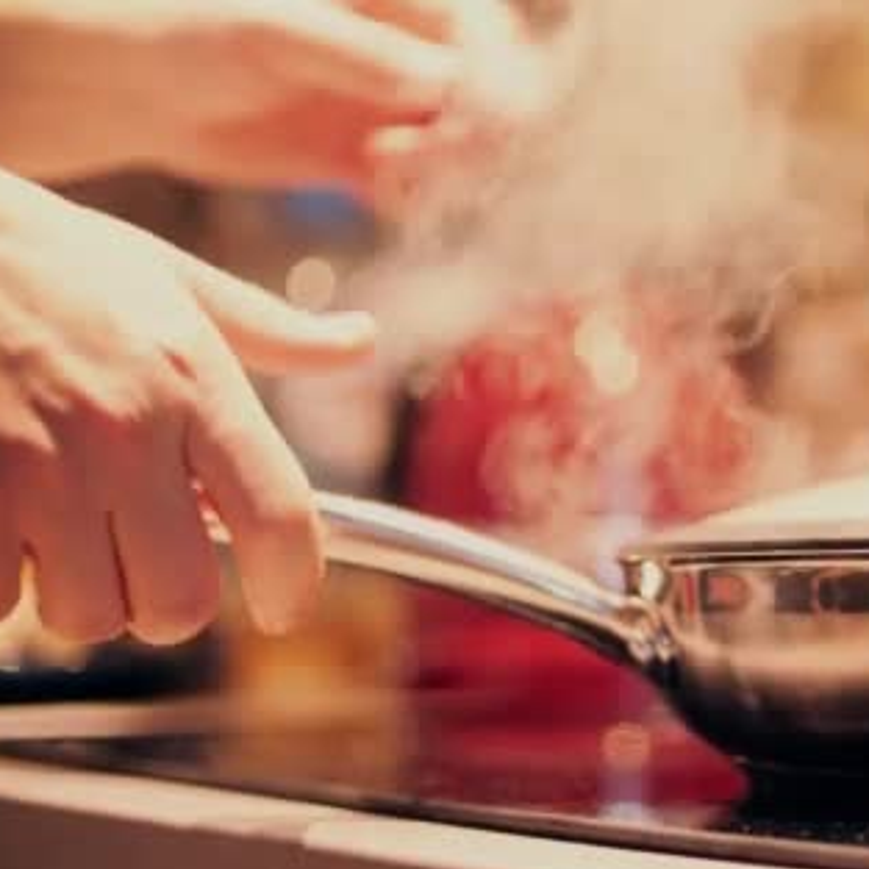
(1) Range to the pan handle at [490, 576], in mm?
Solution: 909 mm
